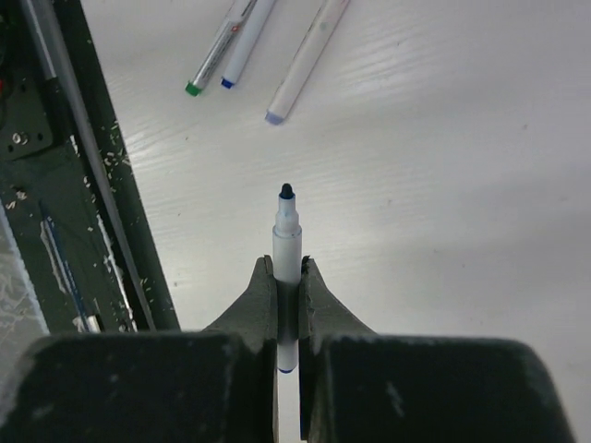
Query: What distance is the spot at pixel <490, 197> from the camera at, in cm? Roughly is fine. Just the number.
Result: 20
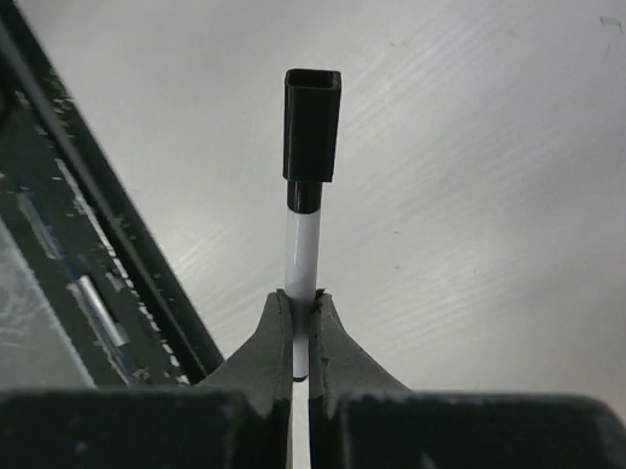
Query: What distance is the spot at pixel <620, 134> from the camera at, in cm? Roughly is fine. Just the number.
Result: 21
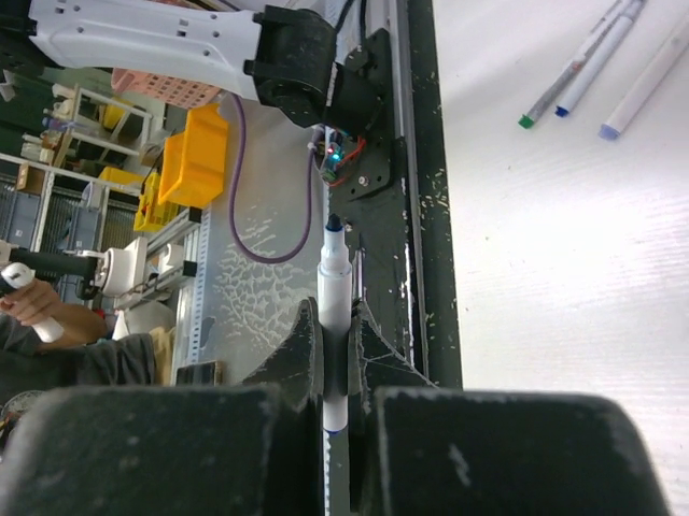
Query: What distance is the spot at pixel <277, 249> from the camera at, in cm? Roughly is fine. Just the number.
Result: 57
